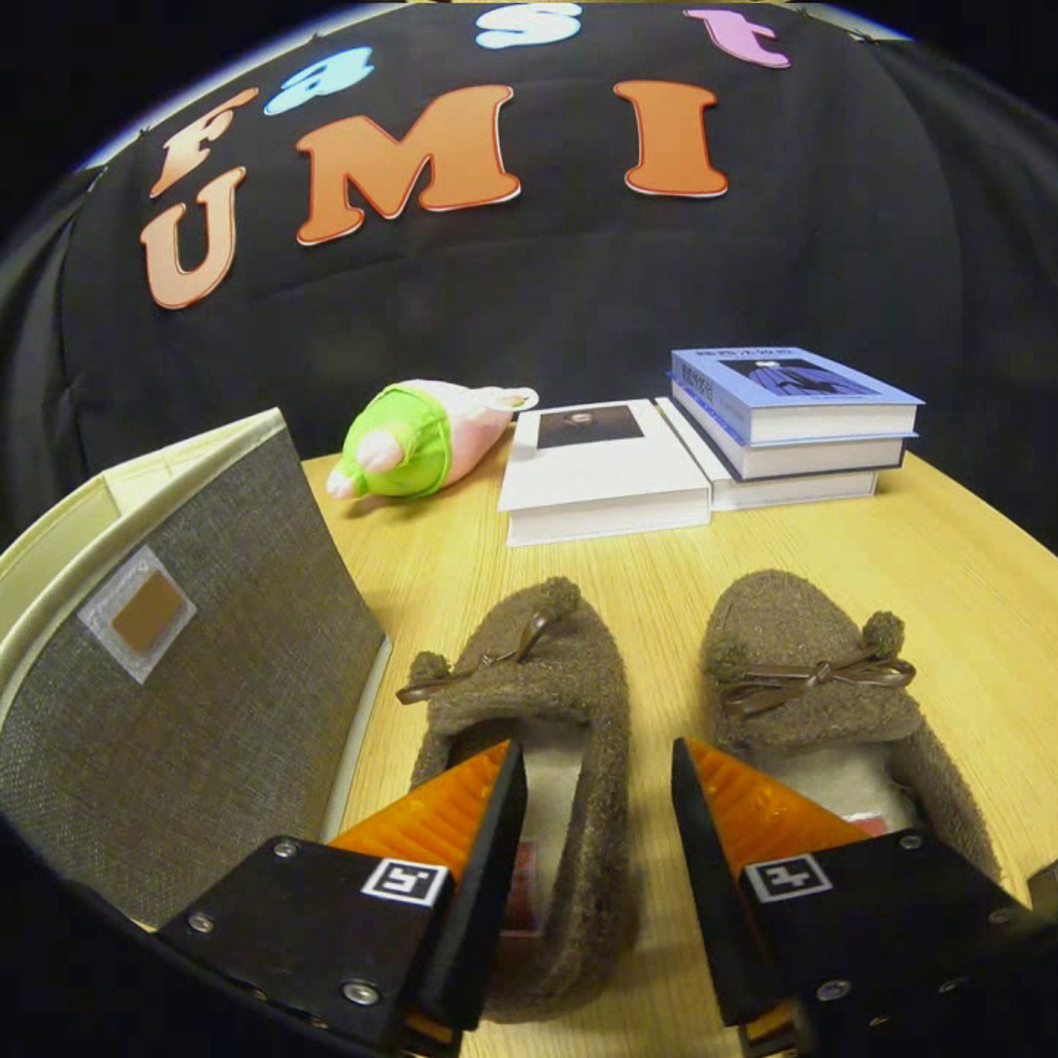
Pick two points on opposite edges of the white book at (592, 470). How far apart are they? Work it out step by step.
True size ≈ 16.3 cm
Endpoints: (503, 481), (692, 459)
Size in pixels = √((692 - 503)² + (481 - 459)²) = 190 px
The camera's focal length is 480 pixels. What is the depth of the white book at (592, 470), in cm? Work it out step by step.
Distance from the camera = focal length × true size / size in pixels = 480 × 16.3 / 190 = 41.2 cm
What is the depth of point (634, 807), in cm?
18.0
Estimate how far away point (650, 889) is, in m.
0.14
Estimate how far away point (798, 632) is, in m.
0.18
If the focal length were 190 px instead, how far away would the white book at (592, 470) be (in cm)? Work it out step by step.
Distance from the camera = focal length × true size / size in pixels = 190 × 16.3 / 190 = 16.3 cm
